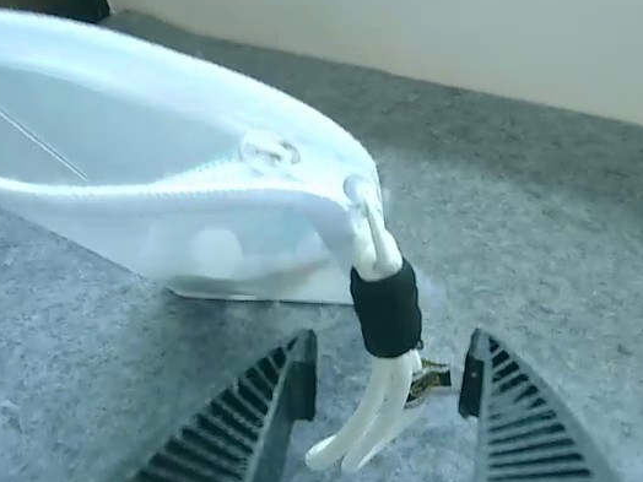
**Question:** depth from camera for the point at (384, 450)
A: 7.3 cm
B: 13.2 cm
C: 4.0 cm
D: 23.7 cm
**Answer:** D: 23.7 cm

**Question:** Range to the point at (145, 337)?
A: 57.2 cm
B: 30.5 cm
C: 107.0 cm
**Answer:** B: 30.5 cm

**Question:** Now find how far the point at (145, 337) is from the point at (384, 450).
A: 14.5 cm
B: 8.0 cm
**Answer:** A: 14.5 cm

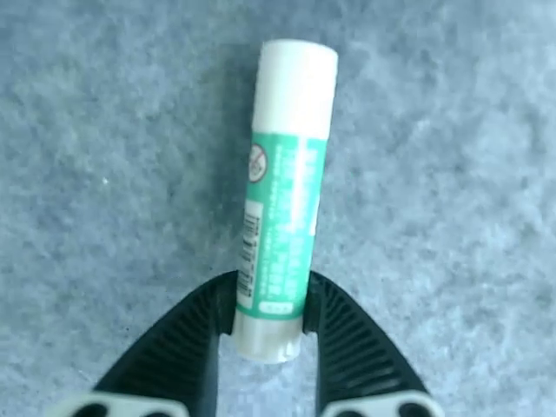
**Question:** depth from camera for the point at (272, 52)
A: 29.4 cm
B: 9.2 cm
C: 16.4 cm
D: 5.1 cm
**Answer:** B: 9.2 cm

**Question:** Range to the point at (223, 324)?
A: 5.4 cm
B: 10.8 cm
**Answer:** B: 10.8 cm

**Question:** Now find how far the point at (186, 247) is from the point at (272, 52).
A: 19.3 cm
B: 6.9 cm
C: 11.5 cm
**Answer:** B: 6.9 cm

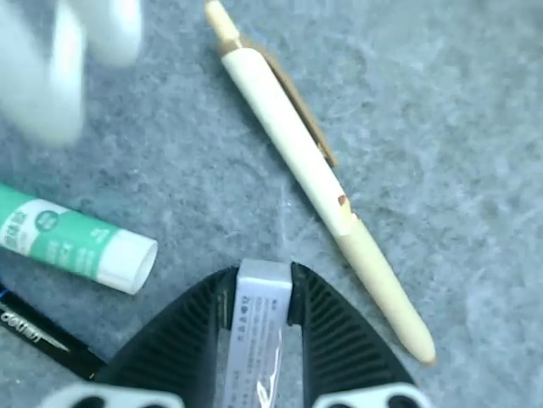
**Question:** depth from camera for the point at (442, 121)
A: 61.9 cm
B: 21.3 cm
C: 36.3 cm
D: 12.5 cm
**Answer:** D: 12.5 cm

**Question:** Range to the point at (279, 351)?
A: 2.6 cm
B: 11.8 cm
C: 7.1 cm
D: 4.3 cm
**Answer:** B: 11.8 cm

**Question:** Now find how far the point at (496, 331) is from the point at (279, 351).
A: 17.8 cm
B: 8.6 cm
C: 4.2 cm
D: 2.0 cm
**Answer:** B: 8.6 cm

